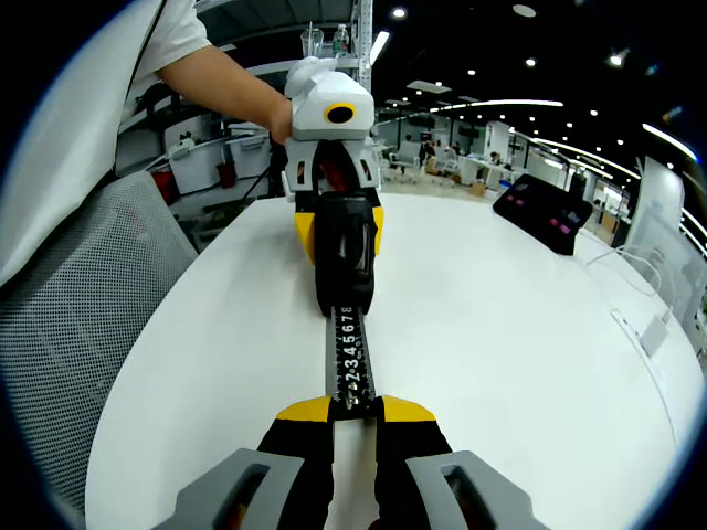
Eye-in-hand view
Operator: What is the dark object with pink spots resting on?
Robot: The white table.
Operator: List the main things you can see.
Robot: I can see a white table, a gripper, a hand-held device, a numbered black strip, a grey mesh chair back, a dark pouch-like object, white cables and ceiling lights.
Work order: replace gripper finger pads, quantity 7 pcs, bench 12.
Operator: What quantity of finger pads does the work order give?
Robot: 7 pcs
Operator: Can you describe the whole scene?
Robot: A gripper with yellow-tipped fingers faces another white, black and yellow device held by a person's hand over a white table. A black strip with white numbers runs between the two. Behind them is a large open office with a dark ceiling, bright lights and people in the distance.
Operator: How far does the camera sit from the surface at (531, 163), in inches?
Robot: It's 147.0 inches away.
